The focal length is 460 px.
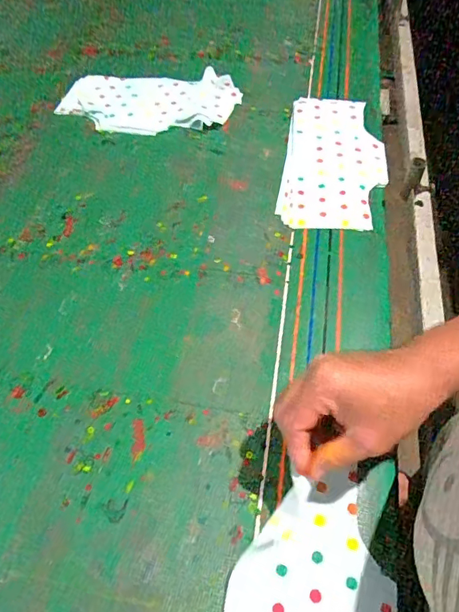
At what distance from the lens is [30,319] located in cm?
55.4

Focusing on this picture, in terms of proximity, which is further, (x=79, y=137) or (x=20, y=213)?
(x=79, y=137)

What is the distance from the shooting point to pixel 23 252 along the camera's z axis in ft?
2.019

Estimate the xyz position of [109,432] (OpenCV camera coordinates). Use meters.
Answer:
(-0.121, 0.127, 0.460)

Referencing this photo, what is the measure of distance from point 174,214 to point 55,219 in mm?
169

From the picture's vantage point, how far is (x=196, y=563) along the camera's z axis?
0.389 meters

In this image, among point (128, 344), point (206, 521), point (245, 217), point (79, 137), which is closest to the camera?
point (206, 521)

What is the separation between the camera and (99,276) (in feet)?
1.922

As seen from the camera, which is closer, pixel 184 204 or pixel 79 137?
pixel 184 204

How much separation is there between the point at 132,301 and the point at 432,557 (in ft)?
1.308

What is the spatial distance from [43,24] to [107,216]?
100.3cm

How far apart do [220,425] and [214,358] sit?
7.9cm

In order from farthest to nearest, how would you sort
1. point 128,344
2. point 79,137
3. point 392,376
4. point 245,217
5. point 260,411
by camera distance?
point 79,137 → point 245,217 → point 128,344 → point 260,411 → point 392,376

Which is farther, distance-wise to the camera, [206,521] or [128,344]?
[128,344]

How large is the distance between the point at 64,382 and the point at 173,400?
0.122m

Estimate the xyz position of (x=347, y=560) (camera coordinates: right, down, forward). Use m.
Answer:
(0.098, 0.211, 0.379)

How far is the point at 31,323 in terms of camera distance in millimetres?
550

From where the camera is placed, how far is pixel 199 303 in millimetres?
549

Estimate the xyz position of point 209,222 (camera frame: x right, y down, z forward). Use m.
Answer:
(-0.027, -0.114, 0.623)

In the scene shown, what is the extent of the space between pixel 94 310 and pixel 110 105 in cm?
43.1

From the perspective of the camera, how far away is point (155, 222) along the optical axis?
0.629 metres

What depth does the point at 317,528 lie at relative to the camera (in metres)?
0.394

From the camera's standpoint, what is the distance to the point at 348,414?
0.350 metres
